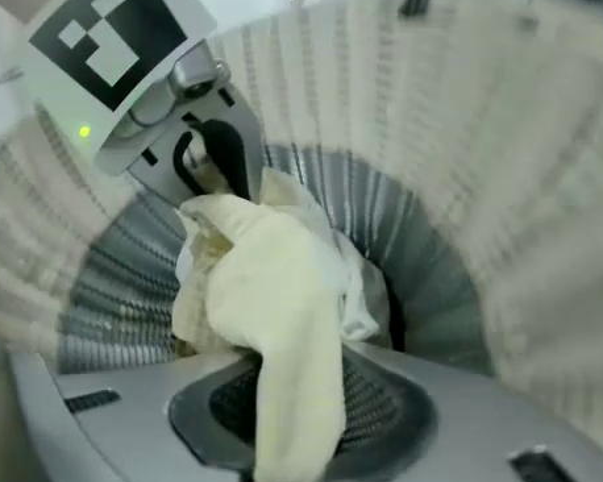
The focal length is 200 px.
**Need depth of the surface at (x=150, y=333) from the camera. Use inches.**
About 8.1in.

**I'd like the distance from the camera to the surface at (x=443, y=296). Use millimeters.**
146mm or so.

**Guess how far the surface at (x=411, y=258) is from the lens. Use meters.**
Close to 0.192m.

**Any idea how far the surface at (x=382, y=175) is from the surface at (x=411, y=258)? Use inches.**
My estimate is 3.6in.

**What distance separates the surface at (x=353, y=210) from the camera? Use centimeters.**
I'd estimate 24.6cm.

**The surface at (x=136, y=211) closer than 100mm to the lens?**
no

